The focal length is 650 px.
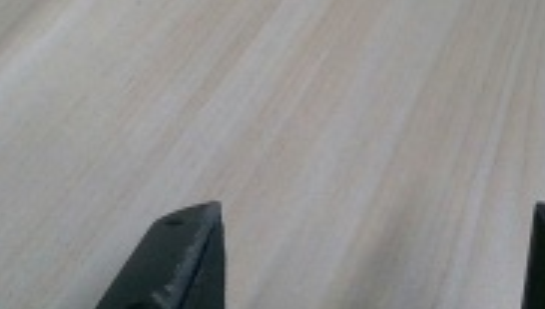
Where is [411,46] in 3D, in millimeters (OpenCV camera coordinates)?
(36, -27, 166)

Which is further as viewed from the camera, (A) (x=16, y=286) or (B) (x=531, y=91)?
(B) (x=531, y=91)

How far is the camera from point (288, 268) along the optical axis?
0.425ft

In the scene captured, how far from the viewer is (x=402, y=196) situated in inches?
5.61

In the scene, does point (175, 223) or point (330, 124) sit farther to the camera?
point (330, 124)

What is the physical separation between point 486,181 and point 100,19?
3.80 inches

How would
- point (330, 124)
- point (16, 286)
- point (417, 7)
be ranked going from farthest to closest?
point (417, 7) > point (330, 124) > point (16, 286)

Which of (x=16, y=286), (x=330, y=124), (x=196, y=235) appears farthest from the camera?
(x=330, y=124)

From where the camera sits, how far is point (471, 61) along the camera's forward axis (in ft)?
0.547

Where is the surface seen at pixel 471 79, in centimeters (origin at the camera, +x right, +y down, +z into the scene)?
(5.1, -1.9, 16.4)

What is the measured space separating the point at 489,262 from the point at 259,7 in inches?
3.25

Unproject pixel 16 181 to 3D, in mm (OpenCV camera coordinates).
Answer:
(-50, 6, 131)

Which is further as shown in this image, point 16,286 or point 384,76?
point 384,76

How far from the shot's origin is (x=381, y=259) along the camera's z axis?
0.134m

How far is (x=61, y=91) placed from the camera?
143mm

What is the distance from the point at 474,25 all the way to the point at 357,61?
38mm

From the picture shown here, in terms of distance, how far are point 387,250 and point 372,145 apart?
0.085 feet

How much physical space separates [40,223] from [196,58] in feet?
0.169

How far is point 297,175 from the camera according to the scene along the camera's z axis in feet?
0.463

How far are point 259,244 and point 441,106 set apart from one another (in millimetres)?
59

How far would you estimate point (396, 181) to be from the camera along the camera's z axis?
0.144 m

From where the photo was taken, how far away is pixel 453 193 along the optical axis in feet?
0.475

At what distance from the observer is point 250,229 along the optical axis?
0.133m
